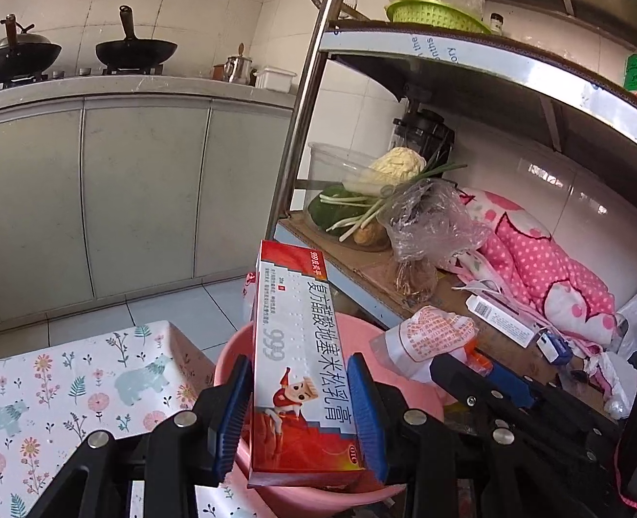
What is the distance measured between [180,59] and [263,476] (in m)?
1.549

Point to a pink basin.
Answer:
[234,351]

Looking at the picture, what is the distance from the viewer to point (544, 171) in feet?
1.741

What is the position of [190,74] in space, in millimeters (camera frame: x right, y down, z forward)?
(-587, -899, 1151)

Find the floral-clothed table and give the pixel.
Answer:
(10, 418)

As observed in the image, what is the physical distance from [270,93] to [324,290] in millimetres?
974

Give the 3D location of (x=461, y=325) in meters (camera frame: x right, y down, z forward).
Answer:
(0.088, 0.039, 0.166)

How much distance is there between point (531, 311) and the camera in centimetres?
48.1

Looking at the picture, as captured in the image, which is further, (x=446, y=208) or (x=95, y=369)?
(x=446, y=208)

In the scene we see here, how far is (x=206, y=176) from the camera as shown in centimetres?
93.2

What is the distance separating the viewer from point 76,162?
606 millimetres

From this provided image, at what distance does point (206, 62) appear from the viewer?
1166mm

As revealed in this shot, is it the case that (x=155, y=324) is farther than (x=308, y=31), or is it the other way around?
(x=308, y=31)

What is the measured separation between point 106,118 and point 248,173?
541 mm

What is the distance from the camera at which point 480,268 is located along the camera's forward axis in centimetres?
51.0

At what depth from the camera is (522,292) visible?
20.28 inches

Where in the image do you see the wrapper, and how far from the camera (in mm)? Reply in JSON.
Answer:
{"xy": [426, 340], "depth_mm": 164}

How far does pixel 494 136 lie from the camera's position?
23.83 inches

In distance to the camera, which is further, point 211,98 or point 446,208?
point 211,98

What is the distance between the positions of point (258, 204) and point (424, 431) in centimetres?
112.7
